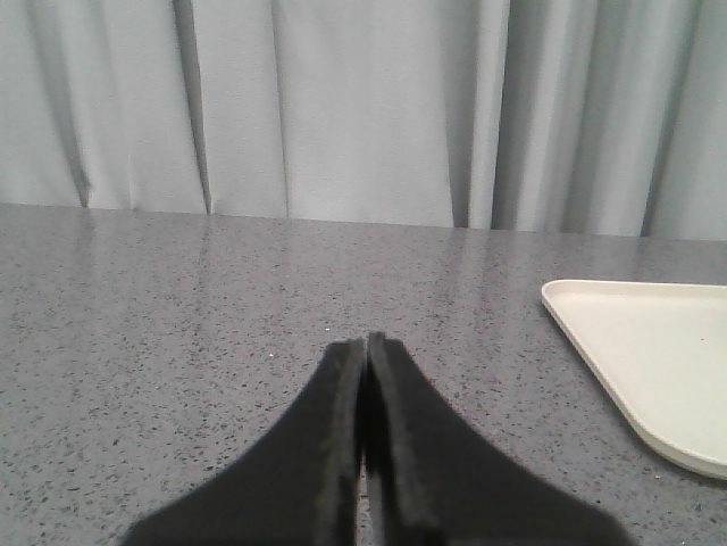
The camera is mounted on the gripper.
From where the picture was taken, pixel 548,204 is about 65 centimetres away.
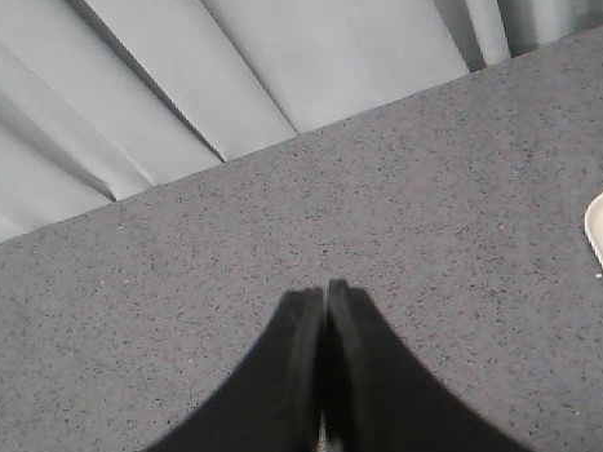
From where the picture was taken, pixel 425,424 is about 7 centimetres away.
